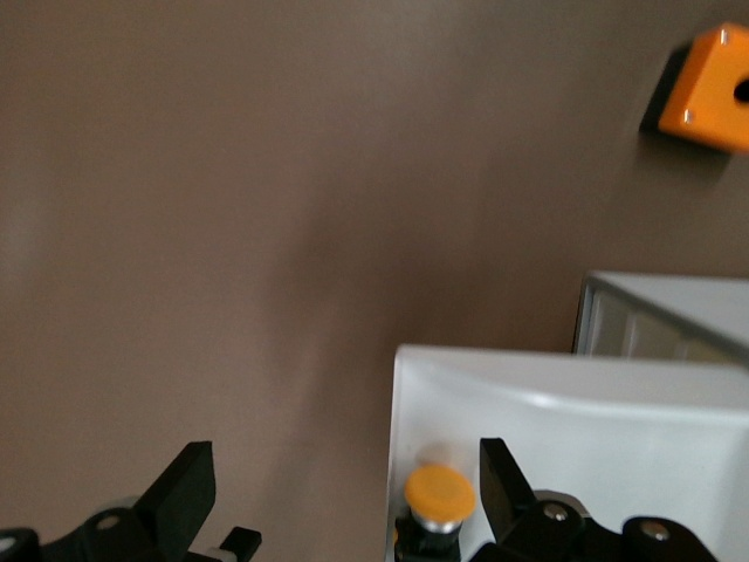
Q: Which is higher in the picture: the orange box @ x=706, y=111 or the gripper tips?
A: The orange box @ x=706, y=111.
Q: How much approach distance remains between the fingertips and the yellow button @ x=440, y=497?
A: Approx. 8.0 centimetres.
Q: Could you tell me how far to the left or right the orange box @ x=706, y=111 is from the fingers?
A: Right 27.0 centimetres.
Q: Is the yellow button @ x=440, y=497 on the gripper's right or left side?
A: Right.
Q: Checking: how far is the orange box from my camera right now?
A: Approx. 35.1 centimetres.
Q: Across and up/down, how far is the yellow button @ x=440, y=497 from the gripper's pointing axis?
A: Right 4.7 centimetres / down 7.0 centimetres.
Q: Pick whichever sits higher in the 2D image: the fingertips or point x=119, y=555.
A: The fingertips.
